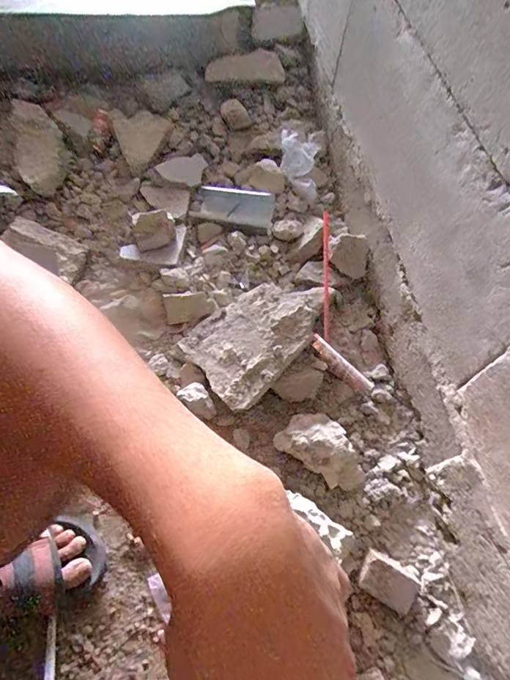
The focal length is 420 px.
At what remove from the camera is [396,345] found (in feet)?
2.119

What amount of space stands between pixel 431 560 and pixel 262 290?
446 millimetres

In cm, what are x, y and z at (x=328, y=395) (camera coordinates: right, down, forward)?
(11.0, 8.3, 63.1)

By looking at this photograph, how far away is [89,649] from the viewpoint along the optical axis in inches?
20.05

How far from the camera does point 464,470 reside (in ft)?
1.587

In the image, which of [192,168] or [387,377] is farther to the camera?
[192,168]

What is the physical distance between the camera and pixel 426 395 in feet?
1.874

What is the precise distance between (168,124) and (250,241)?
29.0 cm

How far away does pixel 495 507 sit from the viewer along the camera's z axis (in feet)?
1.445

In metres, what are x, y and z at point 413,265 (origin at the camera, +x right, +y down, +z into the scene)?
(0.213, -0.100, 0.566)

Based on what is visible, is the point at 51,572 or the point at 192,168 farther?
the point at 192,168

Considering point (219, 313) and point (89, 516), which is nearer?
point (89, 516)

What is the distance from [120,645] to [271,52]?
1.101m

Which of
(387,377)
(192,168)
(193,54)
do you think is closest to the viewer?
(387,377)

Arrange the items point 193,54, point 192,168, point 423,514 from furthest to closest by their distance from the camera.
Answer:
point 192,168 > point 193,54 > point 423,514

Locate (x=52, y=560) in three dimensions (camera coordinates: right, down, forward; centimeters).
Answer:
(-24.9, 27.1, 51.8)

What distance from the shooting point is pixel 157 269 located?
28.03 inches

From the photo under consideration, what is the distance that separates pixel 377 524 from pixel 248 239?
1.638 ft

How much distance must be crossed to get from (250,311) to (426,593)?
447 mm

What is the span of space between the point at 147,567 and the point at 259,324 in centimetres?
36.3

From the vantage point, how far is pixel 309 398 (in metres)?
0.623

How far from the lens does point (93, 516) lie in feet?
1.896

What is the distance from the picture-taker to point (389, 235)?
61.6 cm
